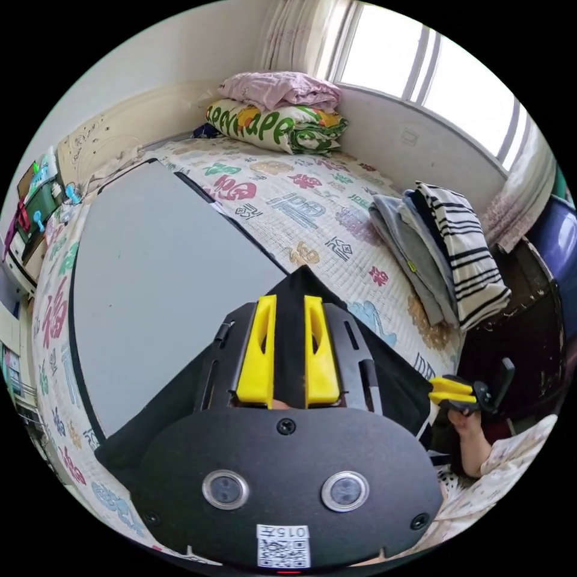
Question: Which is nearest the camera out of the point at 258,143 and the point at 166,246?
Answer: the point at 166,246

Question: What distance is the point at 264,199 from the camera at? I need it in inches.
Answer: ~20.4 inches

Question: quick check: the point at 173,409 or the point at 190,218 closer to cam?
Answer: the point at 173,409

Question: Which lies at the greater depth: the point at 143,246 or the point at 175,315?
Answer: the point at 143,246

